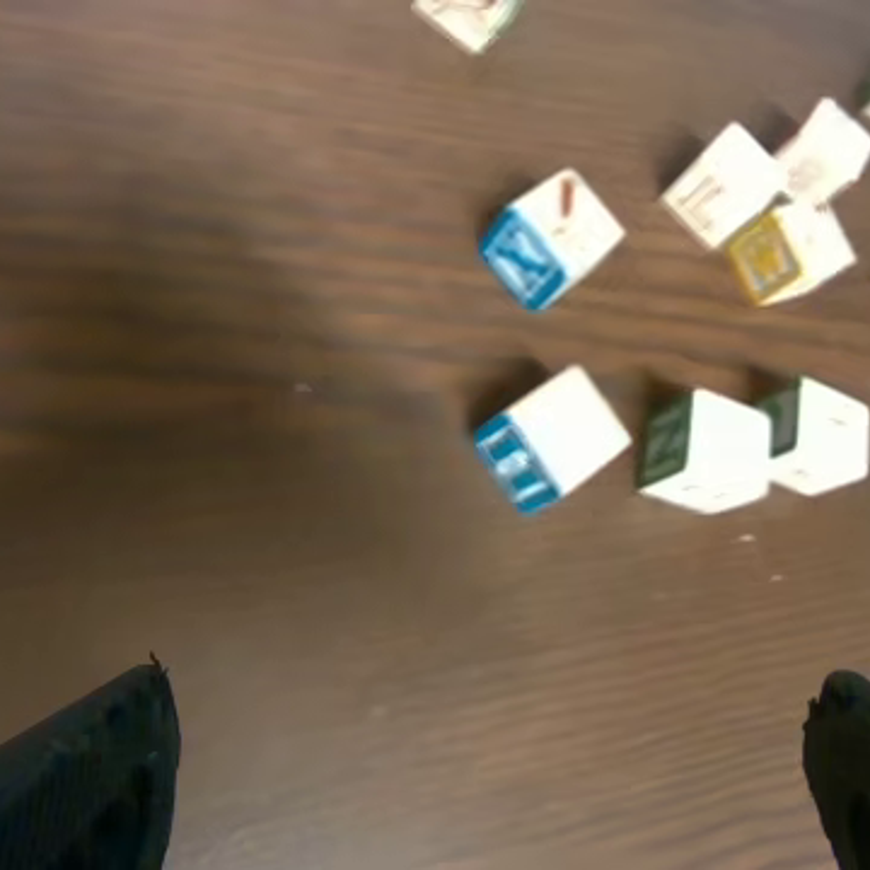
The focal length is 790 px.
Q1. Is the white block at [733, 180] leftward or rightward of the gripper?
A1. Right for the white block at [733, 180].

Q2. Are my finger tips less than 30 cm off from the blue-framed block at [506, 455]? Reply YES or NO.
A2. YES

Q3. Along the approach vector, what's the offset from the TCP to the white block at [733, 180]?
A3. Around 0.243 m forward.

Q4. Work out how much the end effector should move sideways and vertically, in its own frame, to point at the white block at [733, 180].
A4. Move the gripper 0.092 m right and 0.029 m up.

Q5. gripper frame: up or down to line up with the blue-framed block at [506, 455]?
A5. Shift down.

